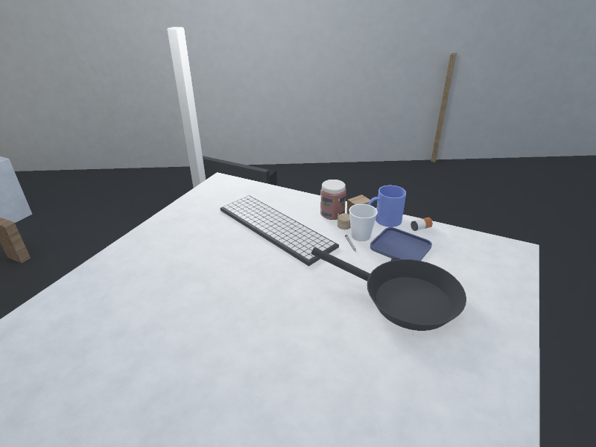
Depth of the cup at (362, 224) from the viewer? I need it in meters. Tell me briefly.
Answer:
1.23 metres or so.
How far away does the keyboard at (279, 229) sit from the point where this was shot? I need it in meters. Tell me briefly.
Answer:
Approximately 1.31 metres.
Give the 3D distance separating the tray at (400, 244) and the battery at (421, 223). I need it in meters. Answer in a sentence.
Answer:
It's about 0.11 metres.
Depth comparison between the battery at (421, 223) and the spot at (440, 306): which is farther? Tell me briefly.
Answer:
Farther: the battery at (421, 223)
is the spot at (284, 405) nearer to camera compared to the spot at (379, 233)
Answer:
yes
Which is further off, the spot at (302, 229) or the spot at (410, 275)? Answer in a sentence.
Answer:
The spot at (302, 229), it's more distant.
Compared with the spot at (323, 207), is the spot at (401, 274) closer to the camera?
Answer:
yes
